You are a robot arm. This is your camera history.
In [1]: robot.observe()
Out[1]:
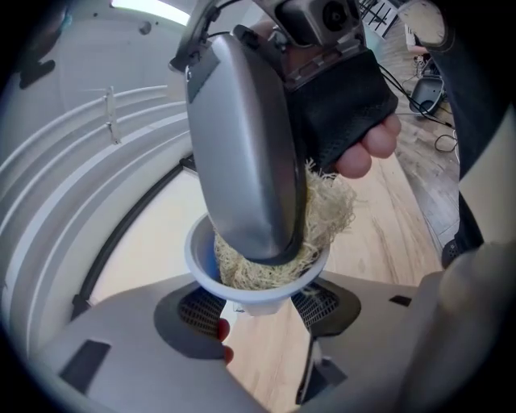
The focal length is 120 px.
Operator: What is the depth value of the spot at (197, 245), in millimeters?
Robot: 62
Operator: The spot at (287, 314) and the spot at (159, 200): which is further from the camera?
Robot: spot at (159, 200)
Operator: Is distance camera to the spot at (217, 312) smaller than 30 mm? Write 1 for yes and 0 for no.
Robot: 0
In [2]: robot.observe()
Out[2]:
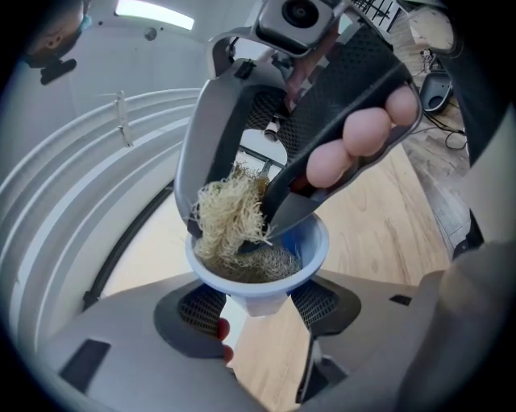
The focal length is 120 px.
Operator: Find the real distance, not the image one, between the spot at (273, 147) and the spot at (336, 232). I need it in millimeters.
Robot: 1959
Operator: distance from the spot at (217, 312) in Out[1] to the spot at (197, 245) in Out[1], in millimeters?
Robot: 56
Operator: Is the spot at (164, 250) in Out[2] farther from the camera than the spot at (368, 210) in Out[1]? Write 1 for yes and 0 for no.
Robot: 1
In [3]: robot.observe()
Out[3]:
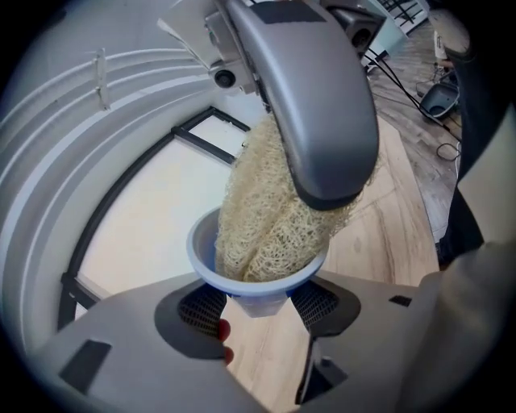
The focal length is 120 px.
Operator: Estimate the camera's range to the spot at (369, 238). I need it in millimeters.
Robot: 146
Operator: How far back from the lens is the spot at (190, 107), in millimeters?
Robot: 1118
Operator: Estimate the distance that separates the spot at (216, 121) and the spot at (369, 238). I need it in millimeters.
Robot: 2080
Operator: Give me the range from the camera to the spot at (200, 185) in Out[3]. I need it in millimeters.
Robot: 1065
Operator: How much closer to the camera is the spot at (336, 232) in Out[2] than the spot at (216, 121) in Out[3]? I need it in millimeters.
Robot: 1280
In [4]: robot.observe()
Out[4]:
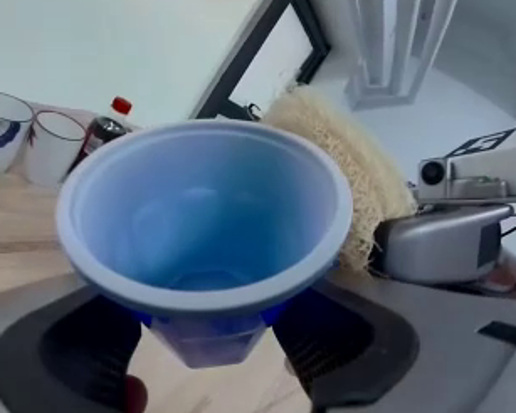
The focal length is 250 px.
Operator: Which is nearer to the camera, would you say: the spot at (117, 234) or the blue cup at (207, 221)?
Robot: spot at (117, 234)
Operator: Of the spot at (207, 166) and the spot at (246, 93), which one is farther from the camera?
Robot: spot at (246, 93)
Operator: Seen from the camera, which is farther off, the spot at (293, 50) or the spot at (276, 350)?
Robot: spot at (293, 50)
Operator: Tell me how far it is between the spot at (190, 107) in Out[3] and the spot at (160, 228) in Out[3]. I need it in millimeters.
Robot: 1440
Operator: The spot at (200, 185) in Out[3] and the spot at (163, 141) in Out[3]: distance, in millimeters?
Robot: 664
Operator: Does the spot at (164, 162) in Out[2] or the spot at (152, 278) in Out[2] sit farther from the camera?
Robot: spot at (164, 162) in Out[2]
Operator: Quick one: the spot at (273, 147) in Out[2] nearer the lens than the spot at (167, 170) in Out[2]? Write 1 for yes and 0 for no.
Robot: 0
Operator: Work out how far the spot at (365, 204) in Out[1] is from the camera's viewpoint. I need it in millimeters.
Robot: 186
